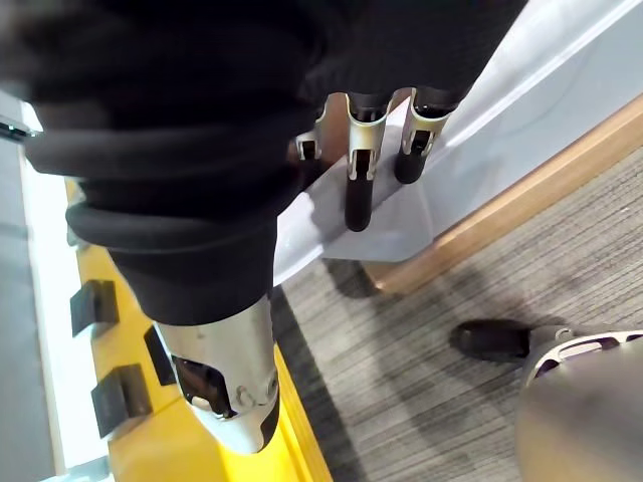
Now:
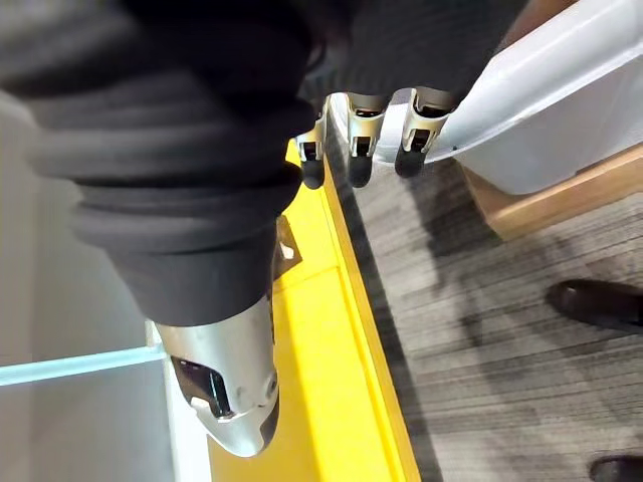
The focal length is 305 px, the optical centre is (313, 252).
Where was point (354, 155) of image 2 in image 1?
on the gripper
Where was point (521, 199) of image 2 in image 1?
[399, 265]
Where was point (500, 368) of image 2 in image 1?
[429, 418]
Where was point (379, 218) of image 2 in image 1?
[298, 285]
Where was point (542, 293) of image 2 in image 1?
[446, 338]
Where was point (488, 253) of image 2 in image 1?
[396, 307]
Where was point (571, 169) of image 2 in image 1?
[426, 239]
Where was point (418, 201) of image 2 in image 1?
[328, 265]
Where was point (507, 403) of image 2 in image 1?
[443, 453]
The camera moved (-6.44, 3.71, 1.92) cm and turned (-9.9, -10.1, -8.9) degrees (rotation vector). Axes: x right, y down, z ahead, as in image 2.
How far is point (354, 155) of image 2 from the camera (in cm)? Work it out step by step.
Same point in image 1: it moves with the camera, so can't triangulate
Depth by eye ~ 13.8 cm
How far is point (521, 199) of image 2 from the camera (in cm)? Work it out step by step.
Same point in image 1: (399, 265)
Lens distortion: small
With the camera's turn undone = (399, 265) rotated by (9.9, 10.1, 8.9) degrees = (462, 230)
Disparity in x = 462 - 521 = -59 px
Pixels from centre = 462 - 313 = 149 px
Depth = (focal length * move right - pixels from centre * move ahead) / disparity = (305 * (-6.44) - 149 * 1.92) / (-59) = (-1964.2 - 286.08) / (-59) = -2250.28 / (-59) = 38.1 cm
